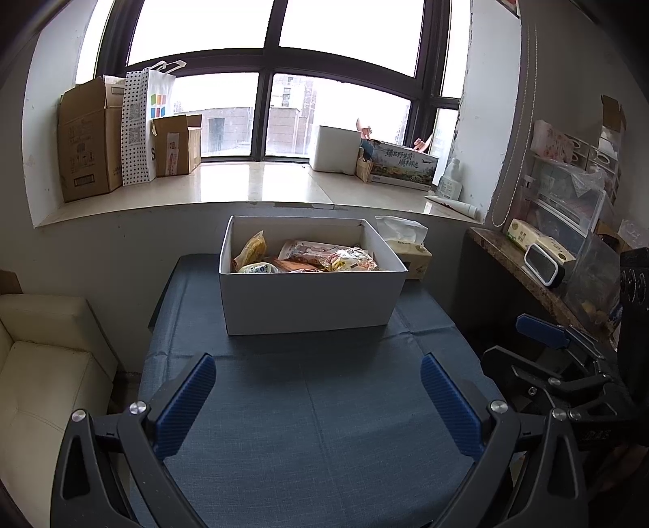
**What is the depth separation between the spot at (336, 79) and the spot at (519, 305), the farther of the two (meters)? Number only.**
0.282

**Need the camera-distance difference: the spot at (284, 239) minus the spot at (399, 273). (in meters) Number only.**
0.141

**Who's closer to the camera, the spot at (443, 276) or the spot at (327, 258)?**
spot at (327, 258)

